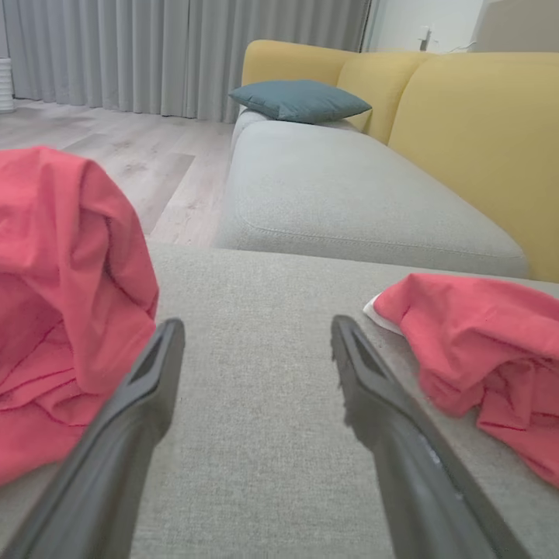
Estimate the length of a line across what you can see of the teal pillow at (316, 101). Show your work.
Actual size ≈ 56.6 cm
Edge pixels: (236, 101), (364, 101)
Size in the image = 364 − 236 = 128 px
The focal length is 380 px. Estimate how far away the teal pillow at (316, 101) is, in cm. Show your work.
Distance = focal length × actual size ÷ size in the image = 380 × 56.6 ÷ 128 = 168.0 cm
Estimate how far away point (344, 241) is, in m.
0.63
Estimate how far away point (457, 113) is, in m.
1.04
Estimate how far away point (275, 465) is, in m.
0.21
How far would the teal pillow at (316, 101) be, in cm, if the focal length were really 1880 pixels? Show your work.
Distance = focal length × actual size ÷ size in the image = 1880 × 56.6 ÷ 128 = 831.3 cm
